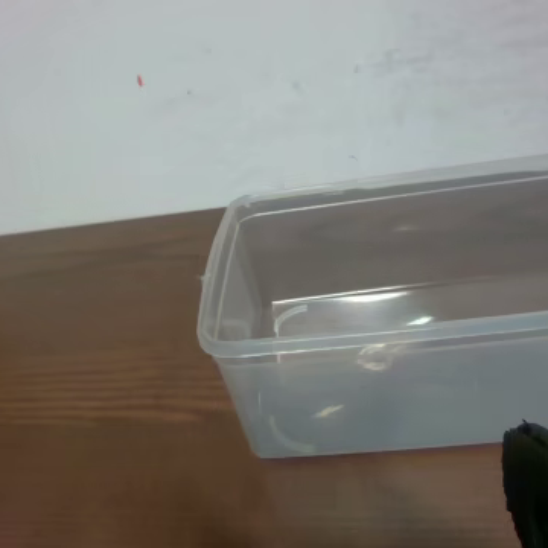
[request] The container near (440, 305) right of the gripper? (yes/no)
[reply] yes
